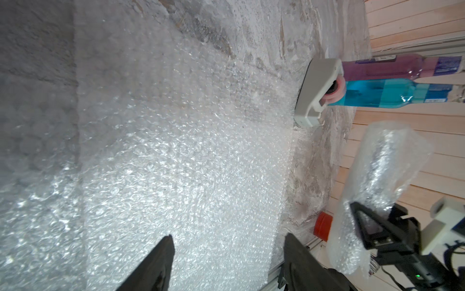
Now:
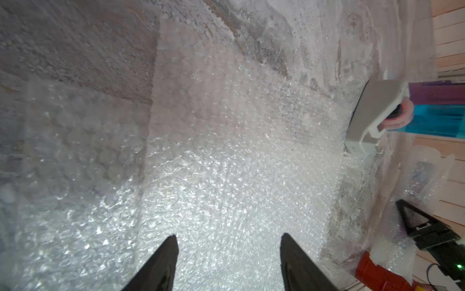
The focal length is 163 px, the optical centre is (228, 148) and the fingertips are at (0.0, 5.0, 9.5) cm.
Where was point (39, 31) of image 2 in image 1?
out of view
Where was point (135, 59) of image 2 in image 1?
[49, 35]
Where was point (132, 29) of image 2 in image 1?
[38, 0]
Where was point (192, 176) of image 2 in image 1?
[139, 159]
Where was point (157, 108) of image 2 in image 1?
[86, 90]
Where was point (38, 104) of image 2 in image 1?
out of view
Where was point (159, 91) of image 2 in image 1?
[86, 72]
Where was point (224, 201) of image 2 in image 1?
[178, 181]
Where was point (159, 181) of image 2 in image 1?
[100, 167]
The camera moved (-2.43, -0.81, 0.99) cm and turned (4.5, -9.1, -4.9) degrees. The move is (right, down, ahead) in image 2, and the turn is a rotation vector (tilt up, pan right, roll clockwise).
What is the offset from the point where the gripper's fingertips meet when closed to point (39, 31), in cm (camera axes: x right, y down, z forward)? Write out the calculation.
In image 1: out of view, so can't triangulate
Estimated depth ≈ 8.4 cm
Right of the camera ≈ -9.7 cm
Down from the camera ≈ -5.7 cm
From the fingertips = (right, down, depth) - fingertips = (-9.7, -5.7, 8.4) - (0.0, 5.0, 9.5) = (-9.7, -10.7, -1.1) cm
Between the fingers? no
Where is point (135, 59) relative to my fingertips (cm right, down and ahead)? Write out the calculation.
In image 1: (49, 35)
Lens distortion: small, but non-square pixels can throw off triangulation
Estimated depth ≈ 10.7 cm
Right of the camera ≈ -6.1 cm
Down from the camera ≈ -5.5 cm
From the fingertips = (right, down, depth) - fingertips = (-6.1, -5.5, 10.7) - (0.0, 5.0, 9.5) = (-6.1, -10.5, 1.2) cm
Between the fingers? no
